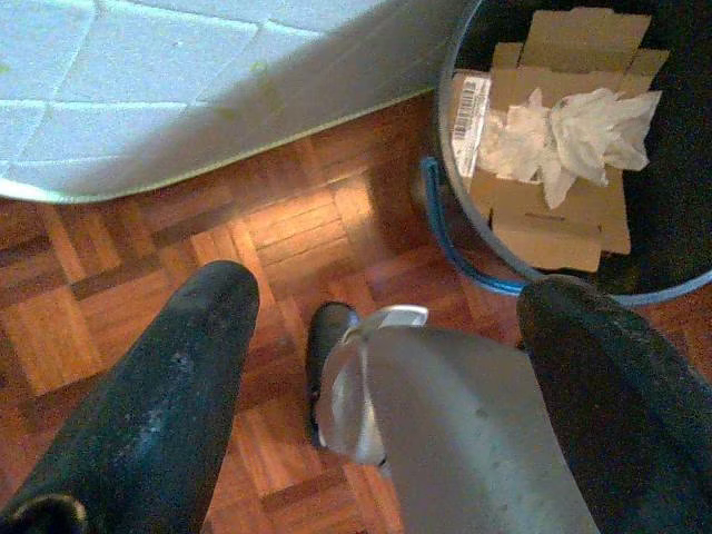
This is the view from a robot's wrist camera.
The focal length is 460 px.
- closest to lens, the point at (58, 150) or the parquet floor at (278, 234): The point at (58, 150).
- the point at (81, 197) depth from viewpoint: 48 cm.
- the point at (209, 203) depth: 59 cm.
